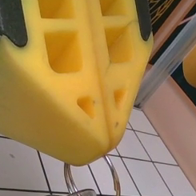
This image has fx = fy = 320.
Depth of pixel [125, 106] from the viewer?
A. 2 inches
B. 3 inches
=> B. 3 inches
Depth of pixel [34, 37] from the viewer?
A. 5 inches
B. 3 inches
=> B. 3 inches
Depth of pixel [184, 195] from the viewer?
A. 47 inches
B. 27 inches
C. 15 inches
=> B. 27 inches
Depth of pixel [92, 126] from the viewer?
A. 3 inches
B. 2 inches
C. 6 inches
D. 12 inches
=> A. 3 inches
